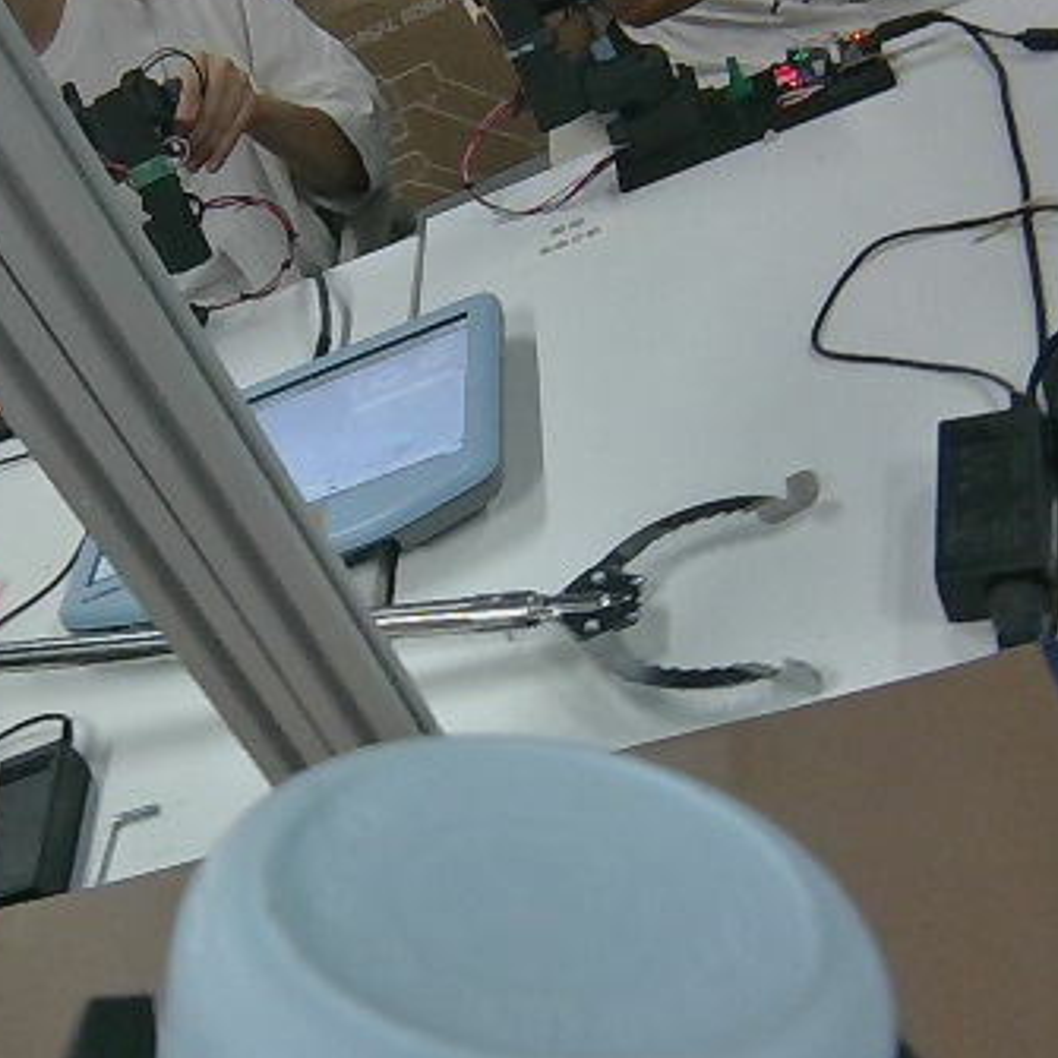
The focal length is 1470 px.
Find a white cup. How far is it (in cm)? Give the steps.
Position in the image: (522, 1021)
Edge pixels: (162, 1015), (892, 1015)
Size in the image = 892 - 162 = 730 px
True size ≈ 5.7 cm
Depth = focal length * true size / size in the image = 1470 * 5.7 / 730 = 11.5 cm
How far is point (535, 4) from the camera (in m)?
1.074
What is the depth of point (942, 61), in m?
0.996
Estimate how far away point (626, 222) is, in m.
1.028
